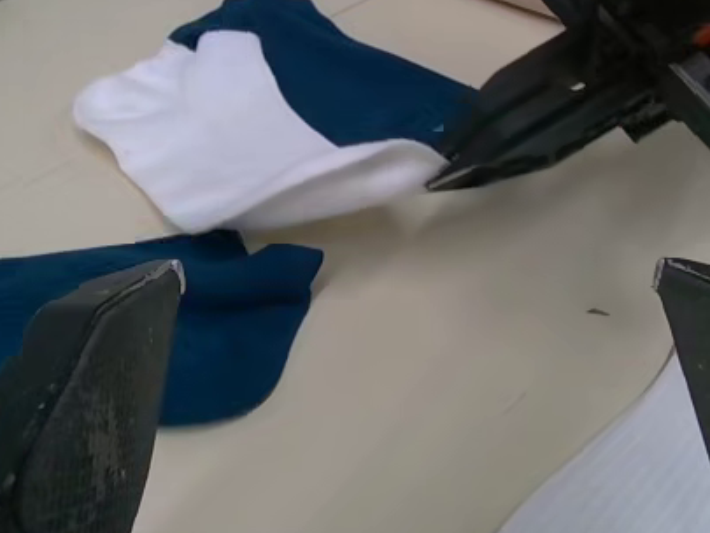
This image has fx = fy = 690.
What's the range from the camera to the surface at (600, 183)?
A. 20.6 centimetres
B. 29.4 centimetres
B. 29.4 centimetres
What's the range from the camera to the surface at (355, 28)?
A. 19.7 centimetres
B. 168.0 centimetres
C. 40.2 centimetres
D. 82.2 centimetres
C. 40.2 centimetres
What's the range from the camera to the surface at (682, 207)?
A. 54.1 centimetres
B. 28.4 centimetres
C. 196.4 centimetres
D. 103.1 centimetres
B. 28.4 centimetres
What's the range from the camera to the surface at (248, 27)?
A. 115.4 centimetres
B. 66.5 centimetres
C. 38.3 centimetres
C. 38.3 centimetres
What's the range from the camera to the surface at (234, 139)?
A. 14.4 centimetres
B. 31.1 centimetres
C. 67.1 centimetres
B. 31.1 centimetres
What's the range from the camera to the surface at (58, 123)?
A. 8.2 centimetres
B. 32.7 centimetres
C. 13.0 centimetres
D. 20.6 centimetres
B. 32.7 centimetres
